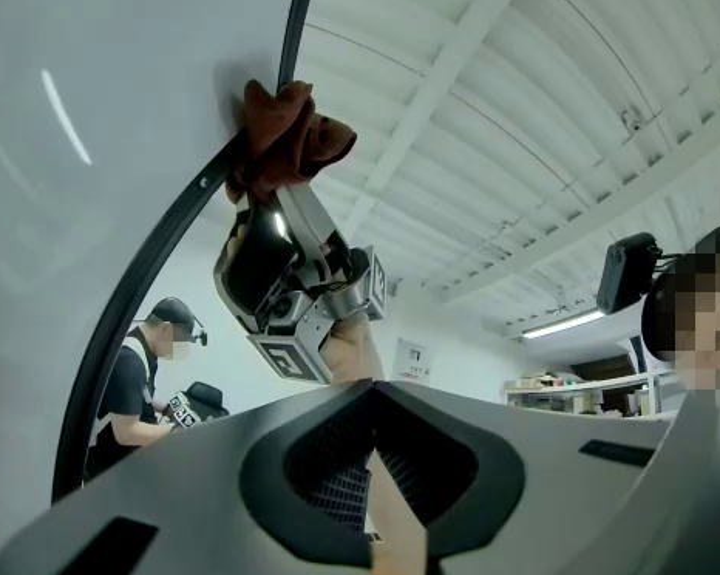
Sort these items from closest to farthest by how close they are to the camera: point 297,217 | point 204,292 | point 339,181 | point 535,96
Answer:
point 297,217
point 535,96
point 339,181
point 204,292

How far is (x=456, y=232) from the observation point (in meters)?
1.872

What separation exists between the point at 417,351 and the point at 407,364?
0.200 metres

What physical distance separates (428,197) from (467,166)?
0.386 meters

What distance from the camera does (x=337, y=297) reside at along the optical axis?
0.722ft

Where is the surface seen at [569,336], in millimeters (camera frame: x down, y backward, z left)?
(771, -2597, -2916)

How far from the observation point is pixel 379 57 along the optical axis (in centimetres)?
85.2

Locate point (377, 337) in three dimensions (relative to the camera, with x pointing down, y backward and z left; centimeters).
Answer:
(53.5, -246.8, -18.4)

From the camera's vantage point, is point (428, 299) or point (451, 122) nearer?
point (451, 122)

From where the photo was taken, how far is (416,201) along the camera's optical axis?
1690 millimetres

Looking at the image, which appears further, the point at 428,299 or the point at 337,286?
the point at 428,299

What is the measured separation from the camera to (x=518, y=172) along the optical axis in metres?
1.196

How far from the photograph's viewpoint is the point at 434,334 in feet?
8.914

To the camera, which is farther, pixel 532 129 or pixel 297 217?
pixel 532 129

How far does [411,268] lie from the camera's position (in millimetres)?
2591

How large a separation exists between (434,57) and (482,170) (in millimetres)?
754

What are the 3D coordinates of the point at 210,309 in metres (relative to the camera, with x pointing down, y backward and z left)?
(0.249, -2.155, 1.485)

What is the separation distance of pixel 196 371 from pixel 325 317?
2.443m

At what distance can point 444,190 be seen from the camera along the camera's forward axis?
60.02 inches

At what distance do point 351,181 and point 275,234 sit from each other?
1.621 metres

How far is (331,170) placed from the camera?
64.04 inches

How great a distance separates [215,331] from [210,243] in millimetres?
950

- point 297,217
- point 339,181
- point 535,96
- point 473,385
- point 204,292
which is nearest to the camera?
point 297,217
